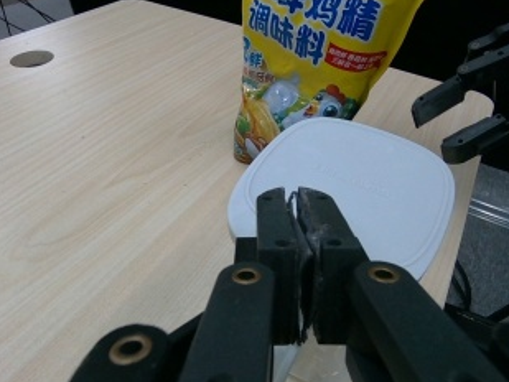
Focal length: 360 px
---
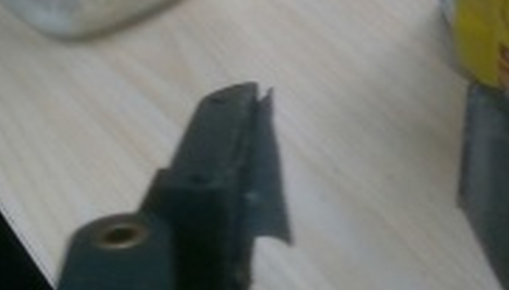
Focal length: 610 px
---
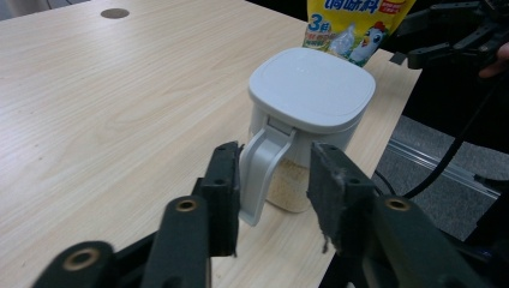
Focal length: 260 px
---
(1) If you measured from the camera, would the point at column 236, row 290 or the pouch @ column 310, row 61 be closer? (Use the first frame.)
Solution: The point at column 236, row 290
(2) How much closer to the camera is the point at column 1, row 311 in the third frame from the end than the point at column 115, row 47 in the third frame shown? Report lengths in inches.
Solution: 7.0 in
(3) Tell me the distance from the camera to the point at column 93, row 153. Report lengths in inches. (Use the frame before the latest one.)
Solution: Around 7.0 in
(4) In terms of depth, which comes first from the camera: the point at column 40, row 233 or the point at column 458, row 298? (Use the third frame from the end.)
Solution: The point at column 40, row 233
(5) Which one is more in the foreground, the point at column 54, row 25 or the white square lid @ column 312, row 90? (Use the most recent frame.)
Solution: The white square lid @ column 312, row 90
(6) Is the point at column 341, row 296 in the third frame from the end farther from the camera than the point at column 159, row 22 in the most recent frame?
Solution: Nope
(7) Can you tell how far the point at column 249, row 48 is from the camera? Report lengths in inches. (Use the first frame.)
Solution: Around 10.1 in
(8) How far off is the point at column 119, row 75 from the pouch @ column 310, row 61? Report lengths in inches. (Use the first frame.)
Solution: Around 11.0 in
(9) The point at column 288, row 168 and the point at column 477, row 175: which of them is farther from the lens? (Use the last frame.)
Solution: The point at column 477, row 175
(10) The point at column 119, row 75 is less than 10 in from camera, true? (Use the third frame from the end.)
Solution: Nope
